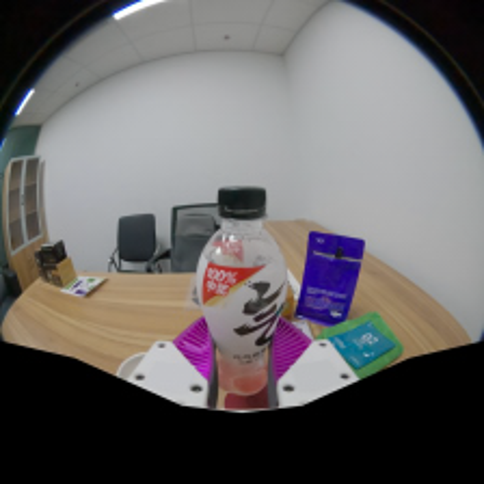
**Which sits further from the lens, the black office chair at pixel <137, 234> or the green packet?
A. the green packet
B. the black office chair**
B

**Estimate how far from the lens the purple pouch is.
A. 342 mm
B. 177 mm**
A

